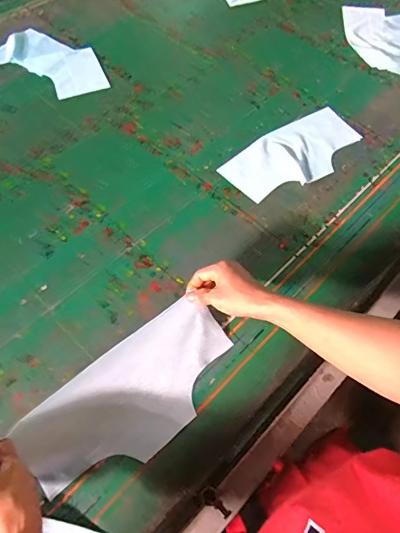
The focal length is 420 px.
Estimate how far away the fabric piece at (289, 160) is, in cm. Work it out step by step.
Opposite edges: (232, 184), (354, 129)
True size ≈ 26.6 cm
Apparent size = √((354 - 232)² + (184 - 129)²) = 134 px
Depth = focal length · true size / apparent size = 420 · 26.6 / 134 = 83.4 cm
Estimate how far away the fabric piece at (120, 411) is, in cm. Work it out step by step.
Opposite edges: (34, 476), (225, 332)
True size ≈ 32.5 cm
Apparent size = √((225 - 34)² + (476 - 332)²) = 239 px
Depth = focal length · true size / apparent size = 420 · 32.5 / 239 = 57.1 cm
